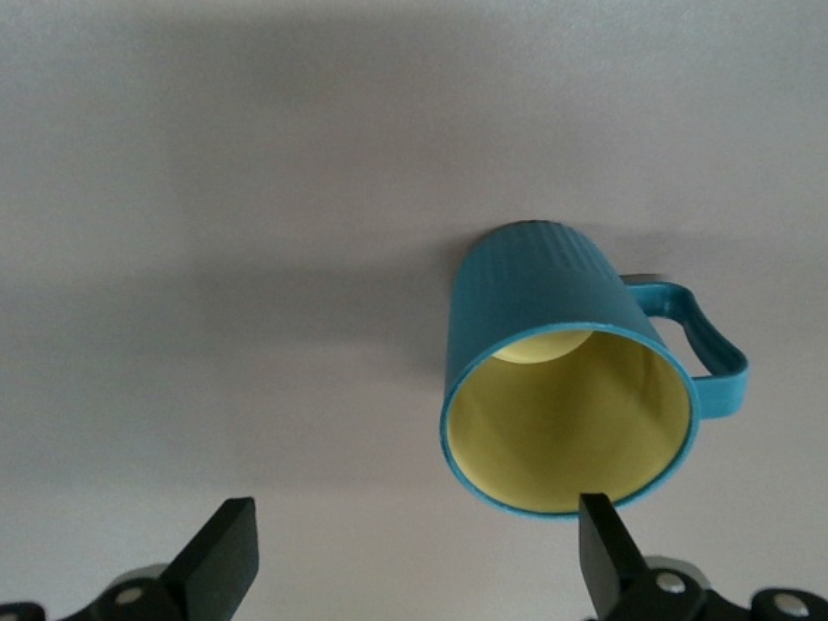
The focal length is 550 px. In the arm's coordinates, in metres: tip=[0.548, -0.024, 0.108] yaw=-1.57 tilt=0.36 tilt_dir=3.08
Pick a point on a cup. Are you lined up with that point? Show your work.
Cup: at (569, 402)
Spot straight below the gripper: (434, 324)
Gap right in the picture ≈ 0.061 m
Gap up in the picture ≈ -0.021 m
Picture right, in the arm's axes = (cos(yaw), sin(yaw)) = (cos(-1.57), sin(-1.57)) = (0.001, -1.000)
Picture up, in the arm's axes = (-sin(yaw), cos(yaw)) = (1.000, 0.001)
Move = gap right × picture right + gap up × picture up = 0.061 × (0.001, -1.000) + (-0.021) × (1.000, 0.001) = (-0.021, -0.061) m
New position = tip + move = (0.548, -0.024) + (-0.021, -0.061) = (0.527, -0.085) m
Length of the move = √((-0.021)² + (-0.061)²) = 0.065 m
Lined up (within 0.02 m)? 0.065 ≥ 0.02, so no
